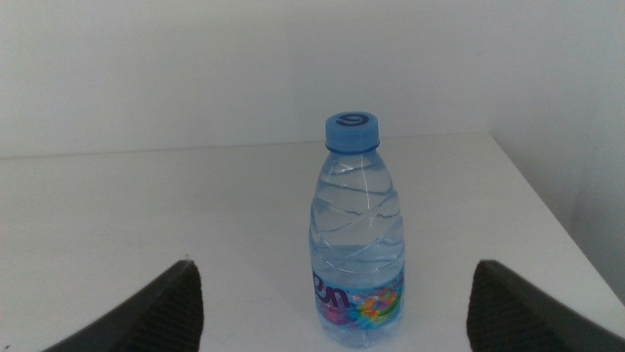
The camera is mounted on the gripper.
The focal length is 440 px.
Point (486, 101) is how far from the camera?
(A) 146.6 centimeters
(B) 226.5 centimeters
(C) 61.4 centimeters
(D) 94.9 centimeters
C
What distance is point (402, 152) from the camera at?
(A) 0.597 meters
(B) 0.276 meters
A
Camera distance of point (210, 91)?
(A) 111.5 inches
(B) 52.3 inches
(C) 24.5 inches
C
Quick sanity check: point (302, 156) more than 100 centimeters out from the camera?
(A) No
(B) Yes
A
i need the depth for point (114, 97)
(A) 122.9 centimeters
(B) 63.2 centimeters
B
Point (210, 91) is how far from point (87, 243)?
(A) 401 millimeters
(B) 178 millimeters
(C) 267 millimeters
C
